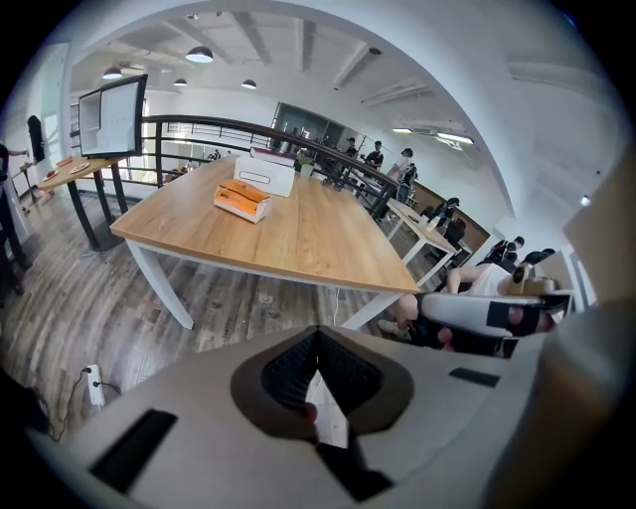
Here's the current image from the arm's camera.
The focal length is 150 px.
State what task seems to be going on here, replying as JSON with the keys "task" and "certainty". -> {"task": "a gripper appears to be facing a table that holds an orange and white package and a white box, perhaps before picking something up", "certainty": "low"}
How far is the spot at [244, 276] from me, looking through this camera (mm)? A rough figure will do. -> 1095 mm
Depth estimate for the spot at [356, 199], please. Measure in mm. A rough figure will do. -> 1047 mm
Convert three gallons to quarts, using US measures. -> Three US gallons is 12 quarts.
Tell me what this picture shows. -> A wide-angle view from a gripper shows a wooden-topped table with boxes on it in a bright indoor workspace with several people in the background.
I want to know how far the spot at [241, 200] is from the camera. Measure in mm. A rough figure will do. -> 403 mm
What distance is the spot at [210, 270] from the camera at (mm)? A rough figure will do. -> 1000 mm
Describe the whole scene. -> A gripper is in the foreground, facing a wooden-topped table with white legs that holds an orange and white package and a white box. Behind it are a dark railing, a large screen on the left and several people, mostly on the right. The room has a grey wood-look floor, white walls and a white ceiling with beams and hanging lamps.
